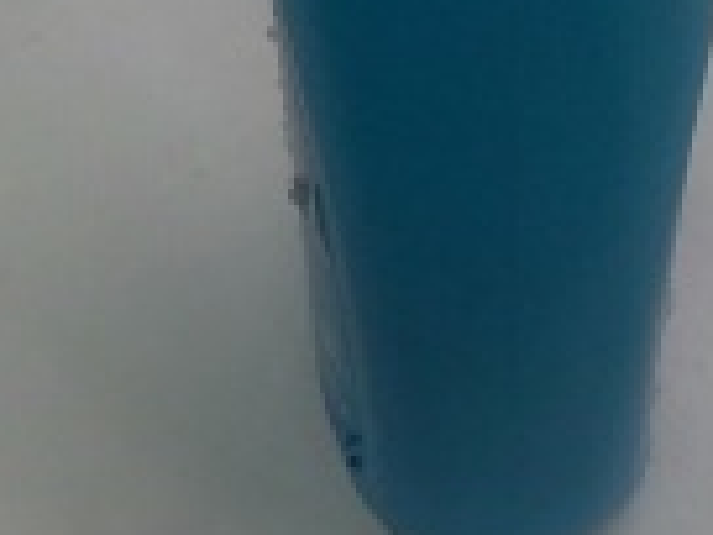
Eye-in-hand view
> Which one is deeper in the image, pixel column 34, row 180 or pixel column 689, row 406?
Pixel column 34, row 180.
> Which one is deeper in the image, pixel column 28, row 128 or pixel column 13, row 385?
Pixel column 28, row 128.
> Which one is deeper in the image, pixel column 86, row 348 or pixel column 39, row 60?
Pixel column 39, row 60.
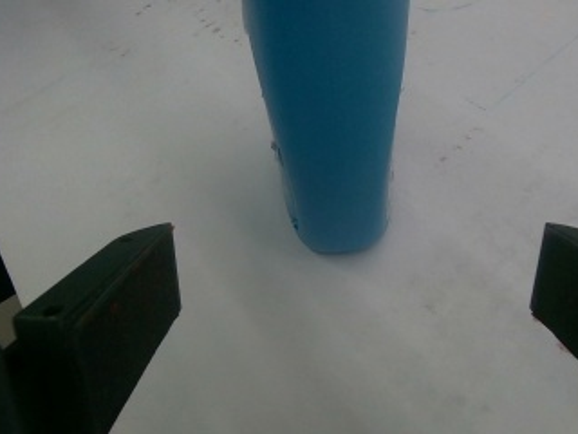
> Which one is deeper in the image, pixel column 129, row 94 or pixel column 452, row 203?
Pixel column 129, row 94.
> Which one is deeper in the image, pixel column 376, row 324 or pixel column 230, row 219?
Pixel column 230, row 219.
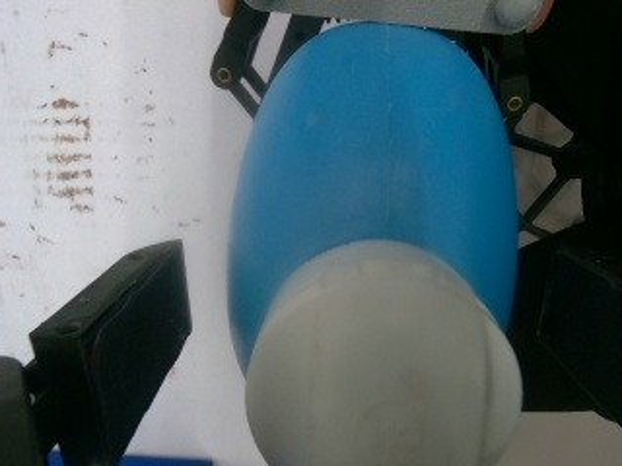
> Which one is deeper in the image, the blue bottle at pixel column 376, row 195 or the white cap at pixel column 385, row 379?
The blue bottle.
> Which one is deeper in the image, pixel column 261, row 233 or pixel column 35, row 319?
Pixel column 35, row 319.
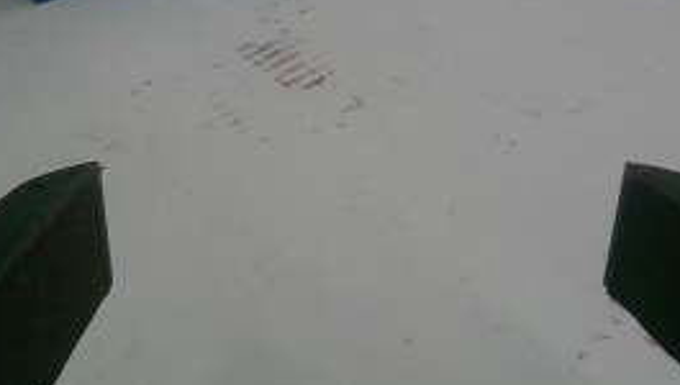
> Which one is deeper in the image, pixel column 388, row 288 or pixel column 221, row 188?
Pixel column 221, row 188.
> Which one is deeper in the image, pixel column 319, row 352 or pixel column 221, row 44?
Pixel column 221, row 44.
